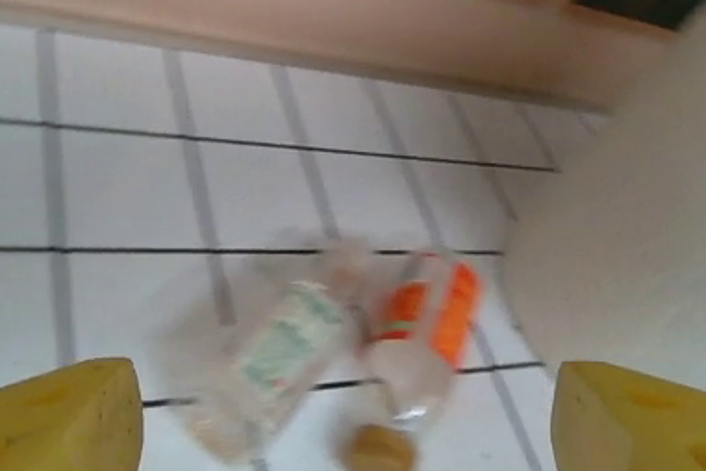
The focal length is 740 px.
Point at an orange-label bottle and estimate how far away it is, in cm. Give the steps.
Position in the image: (447, 319)
Endpoints: (396, 292), (471, 319)
Size in pixels = sqrt((471 - 396)^2 + (319 - 292)^2) = 80 px
True size: about 5.1 cm
Distance from the camera = focal length * true size / size in pixels = 740 * 5.1 / 80 = 47.2 cm
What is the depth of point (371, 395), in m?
0.474
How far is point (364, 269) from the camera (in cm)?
48.8
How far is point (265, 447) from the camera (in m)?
0.417
